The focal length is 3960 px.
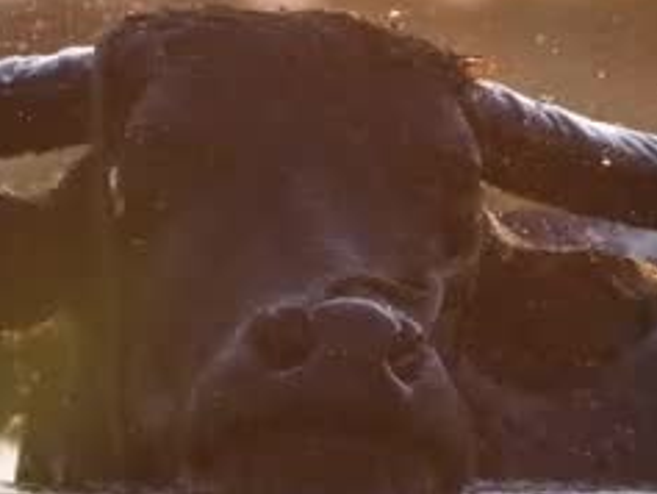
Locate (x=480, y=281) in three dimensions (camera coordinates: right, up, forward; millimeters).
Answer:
(374, -85, 9741)

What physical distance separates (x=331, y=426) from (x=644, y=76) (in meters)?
19.4

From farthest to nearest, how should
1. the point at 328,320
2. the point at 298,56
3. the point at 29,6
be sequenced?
the point at 29,6 > the point at 298,56 > the point at 328,320

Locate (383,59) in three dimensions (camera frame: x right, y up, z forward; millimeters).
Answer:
(129, 436, 9234)

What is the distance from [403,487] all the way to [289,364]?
17.9 inches

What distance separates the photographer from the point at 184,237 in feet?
29.1

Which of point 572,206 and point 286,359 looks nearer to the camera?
point 286,359

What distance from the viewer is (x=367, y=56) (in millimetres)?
9209

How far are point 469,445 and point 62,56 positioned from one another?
186 centimetres

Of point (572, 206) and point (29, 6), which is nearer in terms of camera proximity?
point (572, 206)

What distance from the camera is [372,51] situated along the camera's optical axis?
9233 millimetres

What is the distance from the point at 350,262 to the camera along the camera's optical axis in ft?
28.1

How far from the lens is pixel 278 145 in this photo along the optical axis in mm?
8880

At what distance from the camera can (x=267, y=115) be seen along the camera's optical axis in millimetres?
8948

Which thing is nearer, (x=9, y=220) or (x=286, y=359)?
(x=286, y=359)

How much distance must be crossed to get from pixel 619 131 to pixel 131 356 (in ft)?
5.95

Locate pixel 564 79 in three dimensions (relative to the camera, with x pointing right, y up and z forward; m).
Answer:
(1.65, 1.17, 27.69)

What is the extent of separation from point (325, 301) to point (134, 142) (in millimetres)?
1234

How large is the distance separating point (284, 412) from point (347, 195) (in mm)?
1128

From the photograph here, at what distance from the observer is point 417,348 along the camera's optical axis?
7820 mm

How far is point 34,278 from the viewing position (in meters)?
9.61

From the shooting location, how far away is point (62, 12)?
75.4 feet

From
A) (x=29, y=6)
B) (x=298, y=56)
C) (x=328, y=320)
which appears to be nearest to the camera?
(x=328, y=320)
